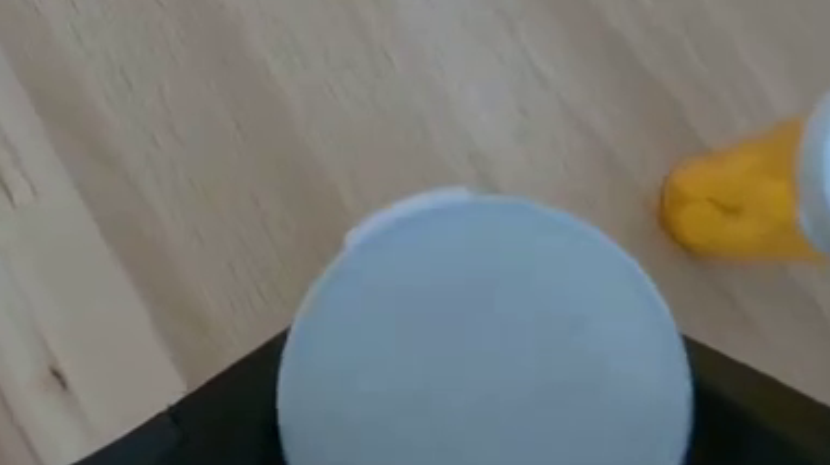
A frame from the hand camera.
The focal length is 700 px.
Determine whether the white cap located at (483, 398) is within 7 centimeters of the end-effector fingertips. True or false? True.
